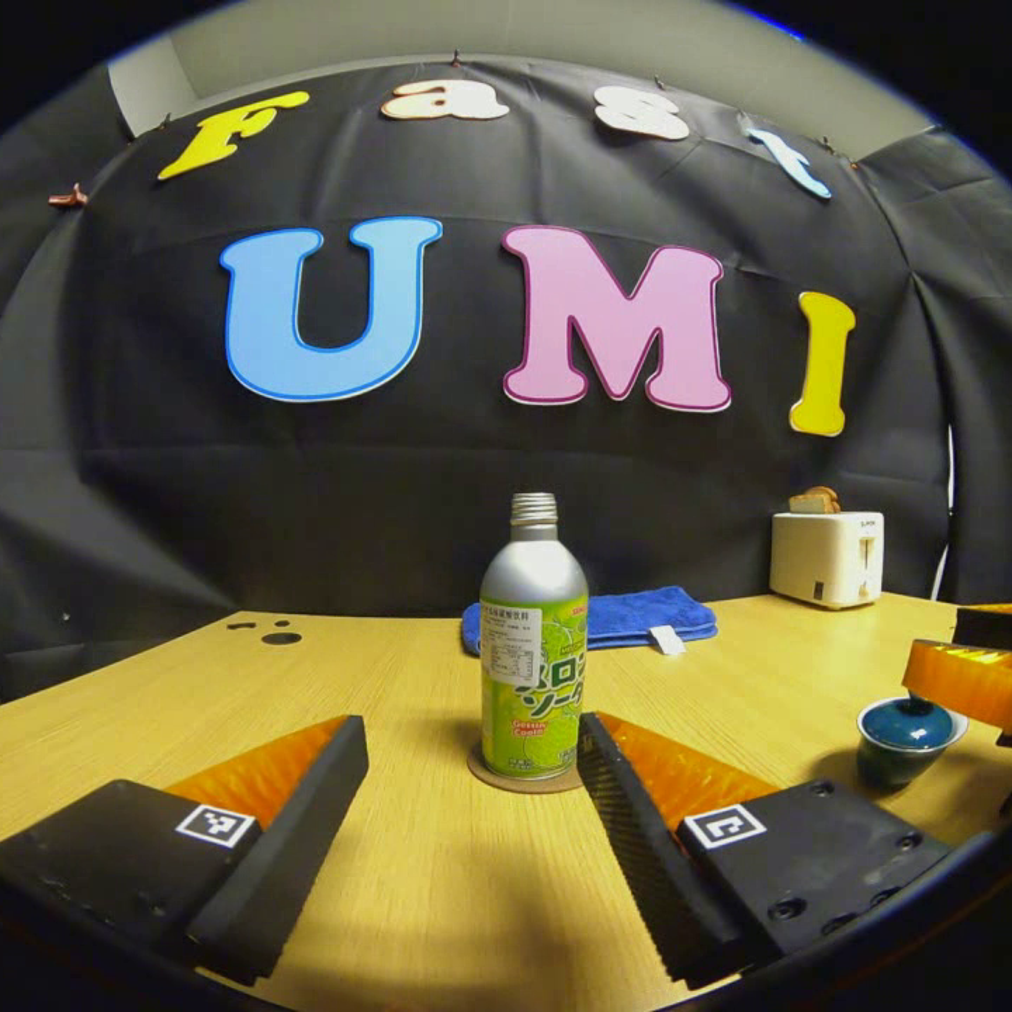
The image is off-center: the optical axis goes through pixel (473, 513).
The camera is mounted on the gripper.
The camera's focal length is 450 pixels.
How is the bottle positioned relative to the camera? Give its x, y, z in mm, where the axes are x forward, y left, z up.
[234, -33, -44]
